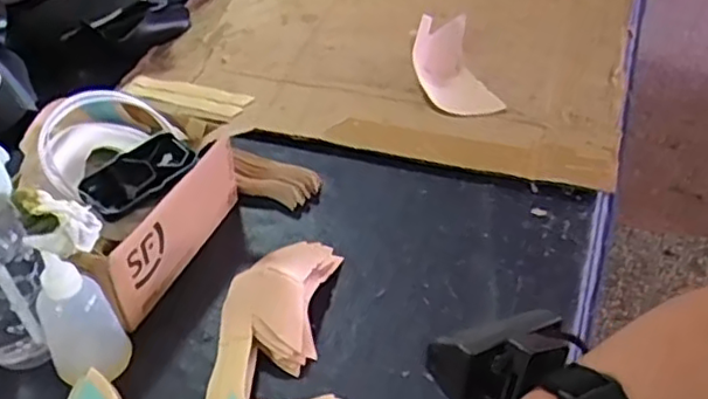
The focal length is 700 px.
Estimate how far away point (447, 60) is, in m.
0.820
